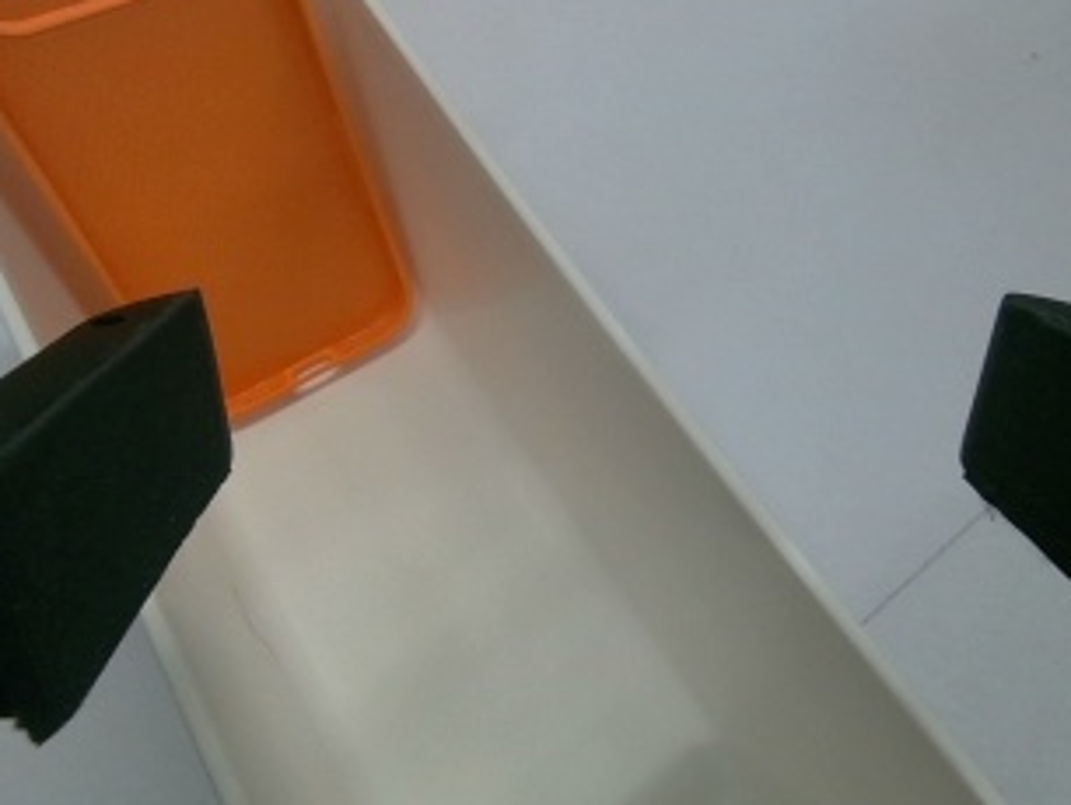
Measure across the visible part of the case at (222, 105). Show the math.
Physical span ≈ 7.6 cm
Opposite edges: (54, 209), (326, 42)
Apparent span = sqrt((326 - 54)^2 + (209 - 42)^2) = 319 px
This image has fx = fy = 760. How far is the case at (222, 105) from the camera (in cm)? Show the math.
Distance = focal length * physical span / apparent span = 760 * 7.6 / 319 = 18.1 cm
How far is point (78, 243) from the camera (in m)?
0.183
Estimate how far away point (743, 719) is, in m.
0.183
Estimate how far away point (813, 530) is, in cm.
23.3
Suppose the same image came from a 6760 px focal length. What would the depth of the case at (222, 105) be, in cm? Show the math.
Distance = focal length * physical span / apparent span = 6760 * 7.6 / 319 = 161.1 cm
